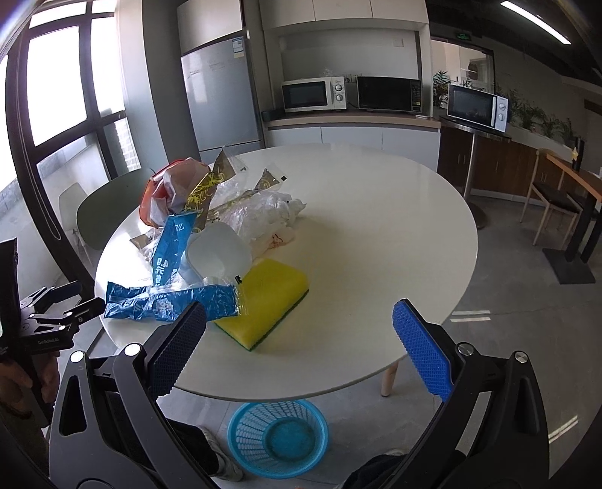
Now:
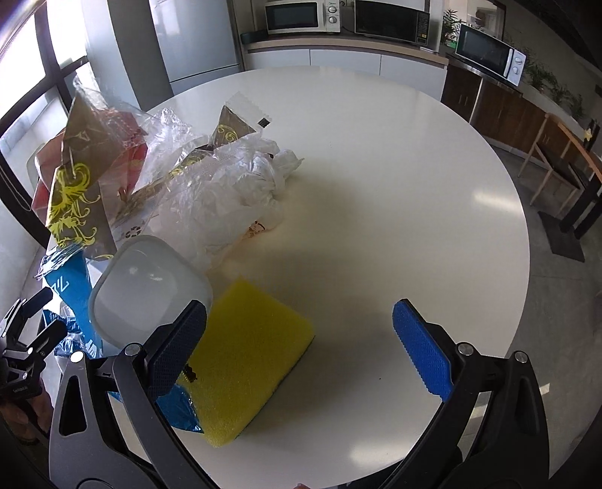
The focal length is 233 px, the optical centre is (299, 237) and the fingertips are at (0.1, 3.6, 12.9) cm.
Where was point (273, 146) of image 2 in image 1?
[288, 196]
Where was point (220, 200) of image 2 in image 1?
[259, 218]
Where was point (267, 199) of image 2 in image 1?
[284, 223]
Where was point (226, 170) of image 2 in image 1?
[263, 204]
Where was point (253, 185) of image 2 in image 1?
[277, 213]
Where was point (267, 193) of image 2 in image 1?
[285, 220]
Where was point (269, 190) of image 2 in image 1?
[286, 219]
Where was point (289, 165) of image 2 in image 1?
[298, 206]
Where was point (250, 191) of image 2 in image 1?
[275, 216]
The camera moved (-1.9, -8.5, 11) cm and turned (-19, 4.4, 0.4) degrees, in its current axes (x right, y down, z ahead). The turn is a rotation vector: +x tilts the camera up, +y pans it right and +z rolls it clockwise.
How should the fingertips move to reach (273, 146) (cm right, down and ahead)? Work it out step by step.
Same point in image 1: (288, 196)
Lens distortion: too large to triangulate
Depth: about 18.6 cm
Right of the camera: about -2.2 cm
Down from the camera: about -7.7 cm
Offset = (right, down, depth) - fingertips = (-2.2, -7.7, 18.6) - (0.1, 3.6, 12.9) = (-2.3, -11.3, 5.7) cm
If I closed now, would that point be between the fingertips? no
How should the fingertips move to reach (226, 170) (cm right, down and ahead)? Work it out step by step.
Same point in image 1: (263, 204)
Lens distortion: too large to triangulate
Depth: about 14.8 cm
Right of the camera: about -5.0 cm
Down from the camera: about -4.5 cm
Offset = (right, down, depth) - fingertips = (-5.0, -4.5, 14.8) - (0.1, 3.6, 12.9) = (-5.1, -8.1, 1.9) cm
If I closed now, would that point be between the fingertips? no
